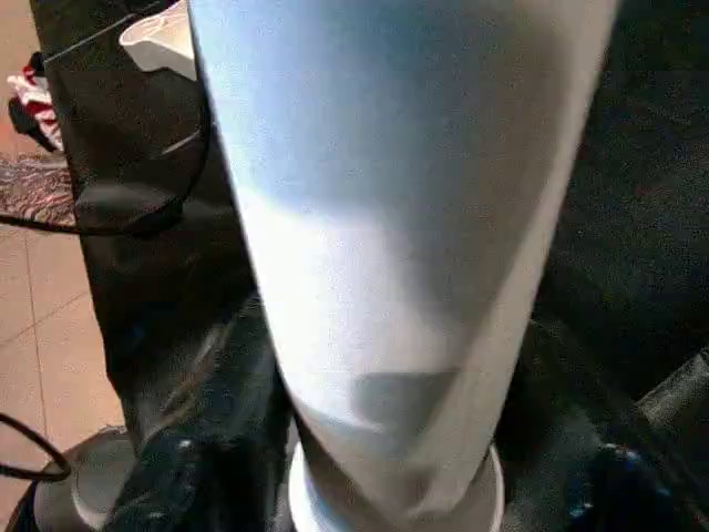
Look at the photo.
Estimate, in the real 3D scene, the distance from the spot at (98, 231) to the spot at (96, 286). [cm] 5.9 cm or so.
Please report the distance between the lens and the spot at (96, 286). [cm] Somewhere near 29.1 cm.
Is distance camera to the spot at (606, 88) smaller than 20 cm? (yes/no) no
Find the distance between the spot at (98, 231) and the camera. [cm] Looks like 32.9 cm.
